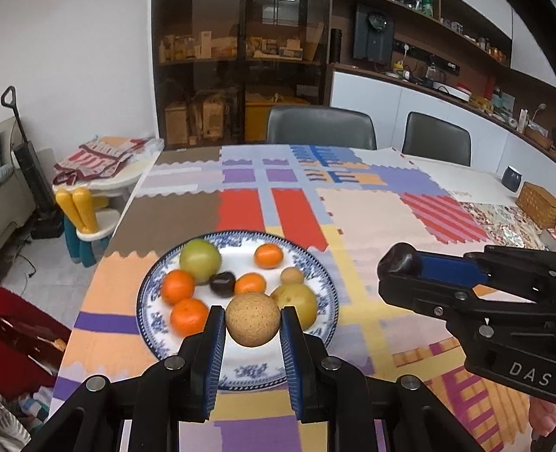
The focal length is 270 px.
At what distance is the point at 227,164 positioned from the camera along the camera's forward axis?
580 mm

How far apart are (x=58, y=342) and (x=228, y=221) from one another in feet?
1.019

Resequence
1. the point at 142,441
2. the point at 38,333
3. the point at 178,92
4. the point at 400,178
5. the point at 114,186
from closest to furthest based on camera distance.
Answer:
the point at 142,441
the point at 38,333
the point at 400,178
the point at 114,186
the point at 178,92

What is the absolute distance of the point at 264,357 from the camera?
0.729 feet

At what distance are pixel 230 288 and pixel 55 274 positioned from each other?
152.3 cm

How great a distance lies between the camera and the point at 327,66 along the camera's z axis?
1115mm

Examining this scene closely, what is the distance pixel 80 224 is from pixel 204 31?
113.1cm

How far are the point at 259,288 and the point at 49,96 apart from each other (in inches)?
74.63

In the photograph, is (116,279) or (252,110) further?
(252,110)

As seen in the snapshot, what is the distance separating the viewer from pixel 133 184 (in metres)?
1.075

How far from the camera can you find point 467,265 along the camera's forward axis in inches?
5.00

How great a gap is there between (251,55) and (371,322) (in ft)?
4.115

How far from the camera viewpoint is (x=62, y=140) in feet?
4.187

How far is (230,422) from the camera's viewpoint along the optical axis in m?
0.173

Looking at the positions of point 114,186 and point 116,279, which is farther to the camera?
point 114,186

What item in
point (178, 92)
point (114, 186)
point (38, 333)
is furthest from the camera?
point (178, 92)

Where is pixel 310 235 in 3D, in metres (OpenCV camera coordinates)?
(0.048, 0.013, 0.391)

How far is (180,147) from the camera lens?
1.292 m

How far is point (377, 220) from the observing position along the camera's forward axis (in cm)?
44.6

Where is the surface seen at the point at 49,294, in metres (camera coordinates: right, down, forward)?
(-1.243, 0.352, 1.004)

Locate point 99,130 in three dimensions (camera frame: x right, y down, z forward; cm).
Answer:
(-112.5, -64.5, 133.7)

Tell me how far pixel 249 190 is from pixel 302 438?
1.337ft

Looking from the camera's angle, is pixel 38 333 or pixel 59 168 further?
pixel 59 168
